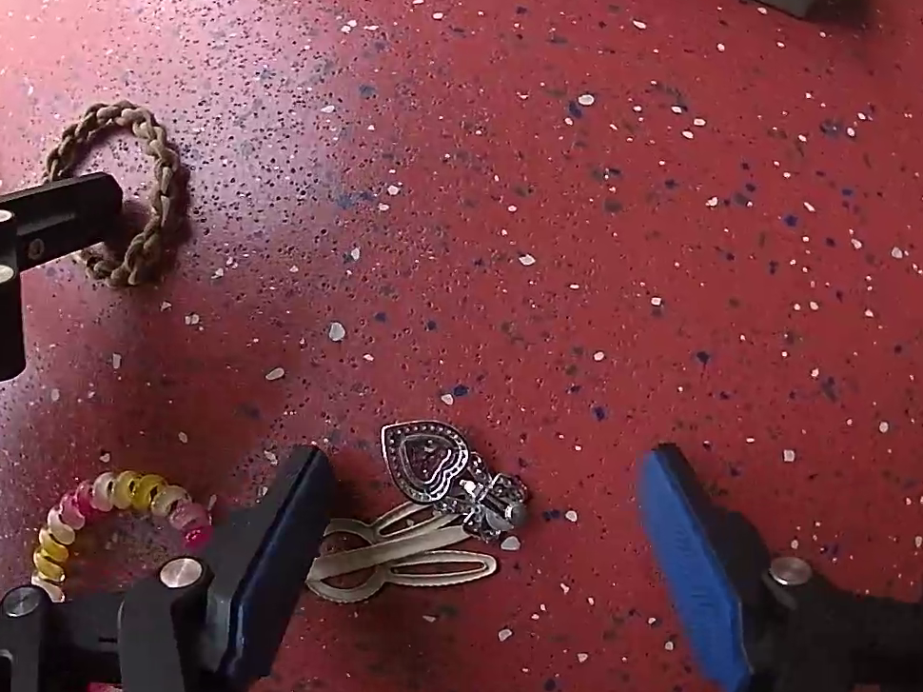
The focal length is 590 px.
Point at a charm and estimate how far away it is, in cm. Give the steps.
Position in the image: (432, 464)
Endpoints: (387, 426), (513, 529)
Span in pixels = sqrt((513 - 387)^2 + (529 - 426)^2) = 163 px
Actual span: about 3.4 cm
Distance from the camera = focal length * actual span / span in pixels = 590 * 3.4 / 163 = 12.3 cm
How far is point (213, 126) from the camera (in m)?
0.14
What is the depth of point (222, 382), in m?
0.13
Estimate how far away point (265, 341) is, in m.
0.13
